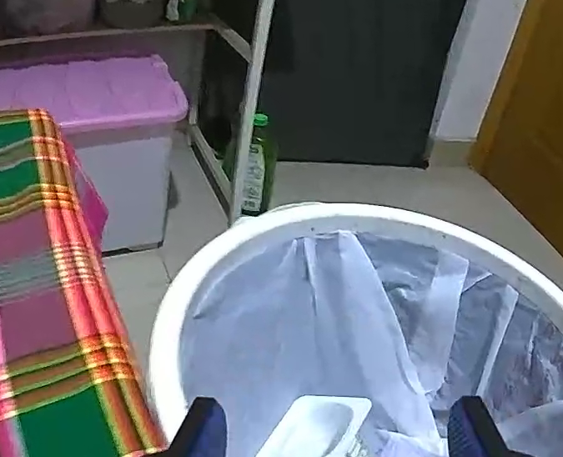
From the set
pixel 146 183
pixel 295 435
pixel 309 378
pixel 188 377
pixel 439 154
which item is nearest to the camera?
pixel 188 377

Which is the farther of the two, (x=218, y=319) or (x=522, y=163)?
(x=522, y=163)

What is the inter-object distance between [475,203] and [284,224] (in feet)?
4.196

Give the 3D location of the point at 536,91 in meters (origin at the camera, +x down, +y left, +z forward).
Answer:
(-0.420, -0.737, 1.342)

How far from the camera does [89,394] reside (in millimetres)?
192

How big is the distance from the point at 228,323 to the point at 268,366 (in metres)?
0.055

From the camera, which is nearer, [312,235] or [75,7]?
[312,235]

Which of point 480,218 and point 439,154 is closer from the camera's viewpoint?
point 480,218

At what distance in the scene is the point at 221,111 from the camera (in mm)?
1244

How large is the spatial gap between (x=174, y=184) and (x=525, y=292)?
3.512ft

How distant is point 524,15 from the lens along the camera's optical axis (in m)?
1.340

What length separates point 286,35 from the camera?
4.025 ft

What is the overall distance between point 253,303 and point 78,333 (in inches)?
4.18

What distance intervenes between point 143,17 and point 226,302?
38.01 inches

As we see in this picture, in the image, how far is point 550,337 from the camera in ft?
0.912

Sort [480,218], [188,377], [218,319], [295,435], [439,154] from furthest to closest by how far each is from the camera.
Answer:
[439,154] > [480,218] > [295,435] > [218,319] > [188,377]

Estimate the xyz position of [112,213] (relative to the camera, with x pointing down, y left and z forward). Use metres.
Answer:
(-0.031, 0.321, 0.938)

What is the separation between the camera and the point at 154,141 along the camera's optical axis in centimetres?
88.3

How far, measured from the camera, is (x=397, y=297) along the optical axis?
340mm

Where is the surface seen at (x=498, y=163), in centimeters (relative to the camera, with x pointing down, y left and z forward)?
(-21.9, -68.3, 152.3)

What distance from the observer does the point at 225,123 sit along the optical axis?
4.023ft

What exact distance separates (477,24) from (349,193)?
0.648 meters

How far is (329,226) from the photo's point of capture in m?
0.317
